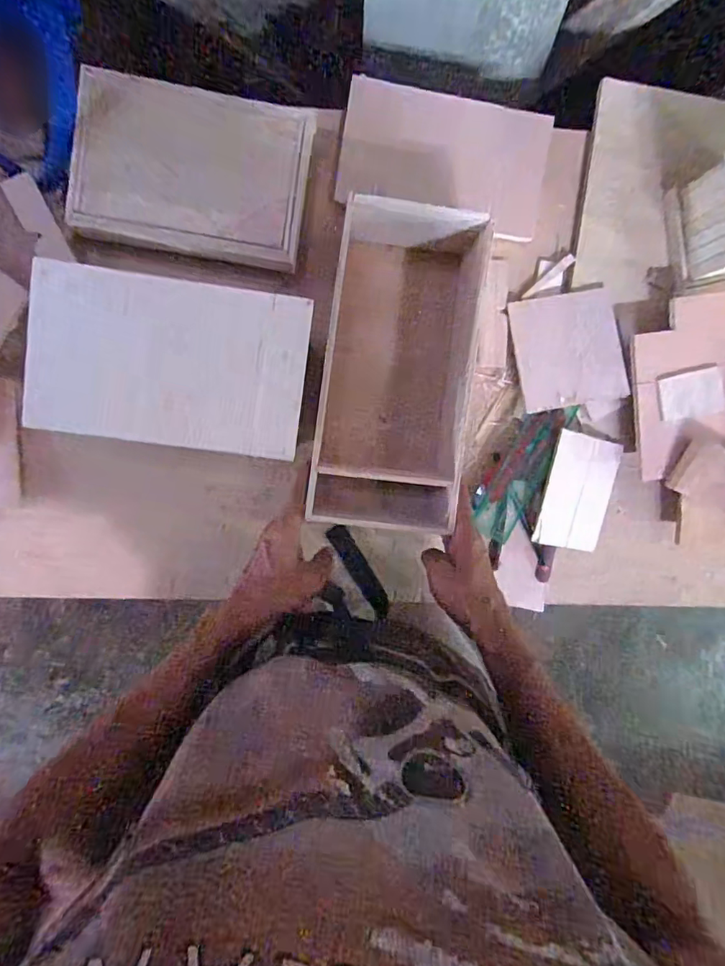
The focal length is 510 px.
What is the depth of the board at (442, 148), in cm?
53.1
